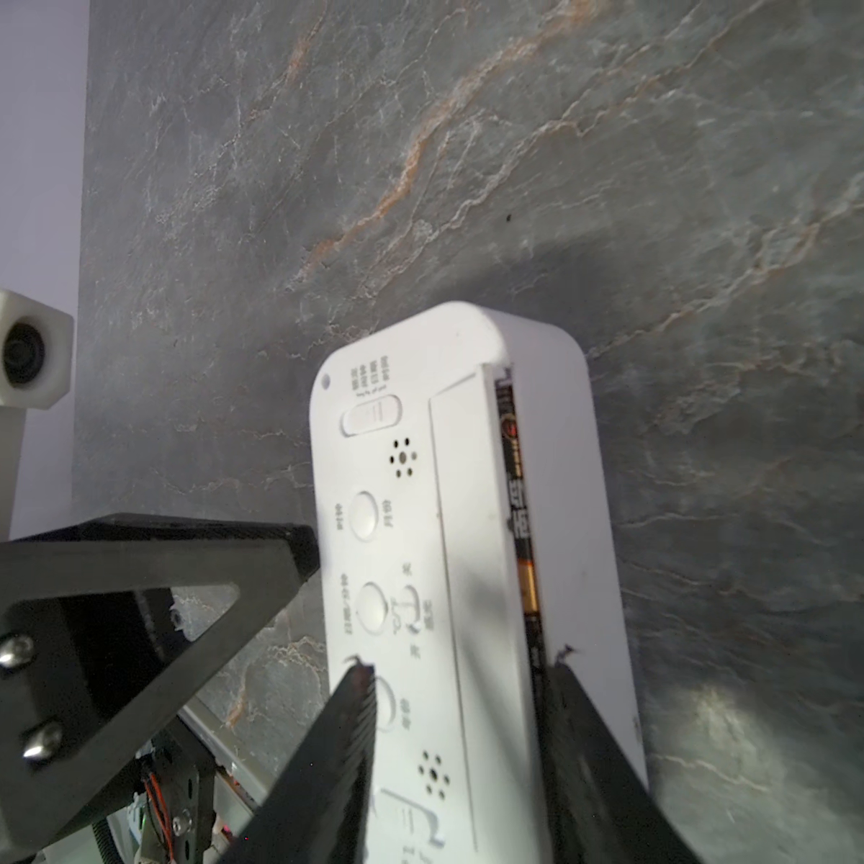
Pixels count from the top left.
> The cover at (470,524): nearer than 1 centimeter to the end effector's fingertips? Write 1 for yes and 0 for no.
0
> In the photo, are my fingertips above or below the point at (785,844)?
above
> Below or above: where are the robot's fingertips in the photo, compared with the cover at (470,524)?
below
